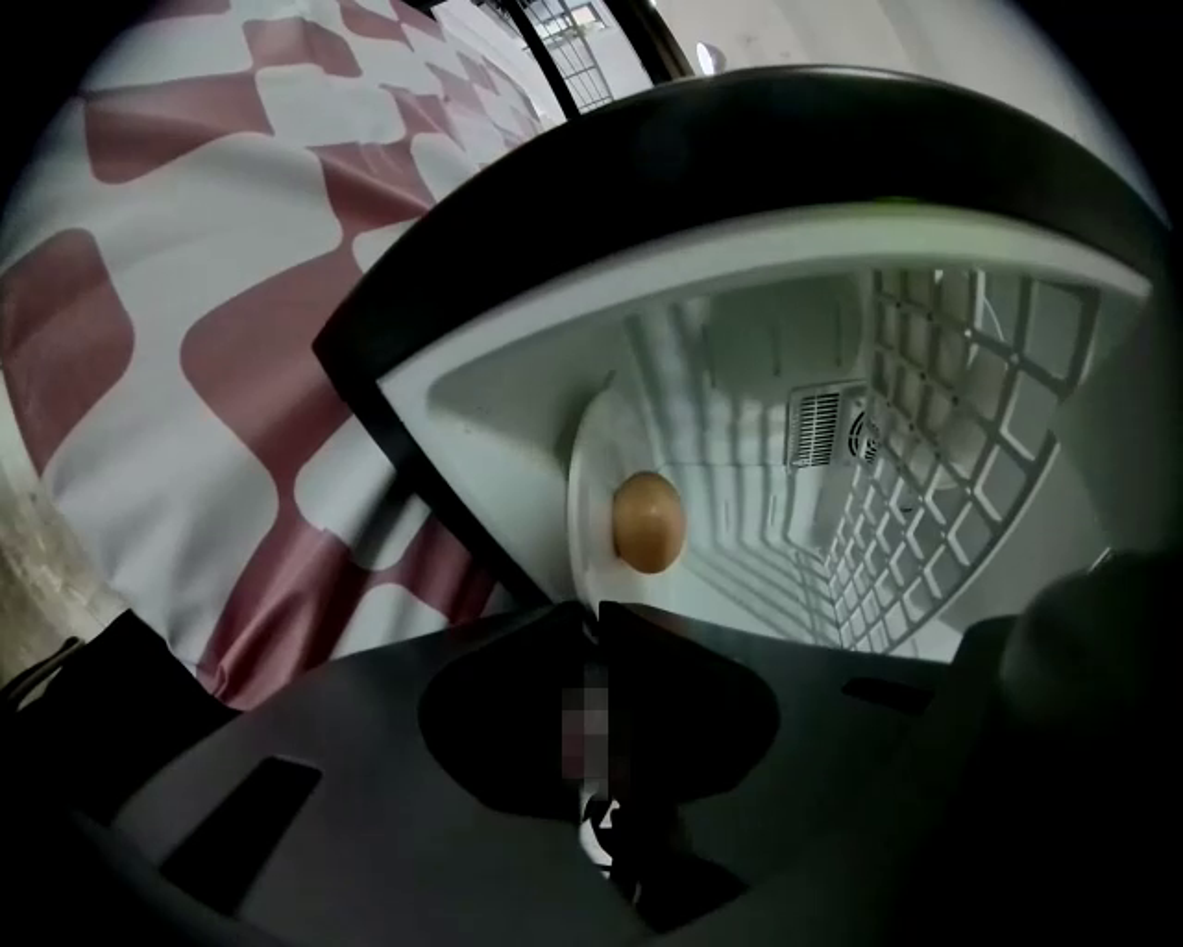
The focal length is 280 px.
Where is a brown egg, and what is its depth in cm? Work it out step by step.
Pixel: (649, 522)
Edges: (647, 472), (647, 574)
Span in the image = 574 − 472 = 102 px
Actual span ≈ 5.3 cm
Depth = focal length × actual span / span in the image = 280 × 5.3 / 102 = 14.5 cm
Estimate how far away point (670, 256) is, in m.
0.03
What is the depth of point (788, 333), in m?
0.19
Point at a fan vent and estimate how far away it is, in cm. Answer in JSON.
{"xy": [821, 424], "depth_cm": 23.1}
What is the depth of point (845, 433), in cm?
22.1
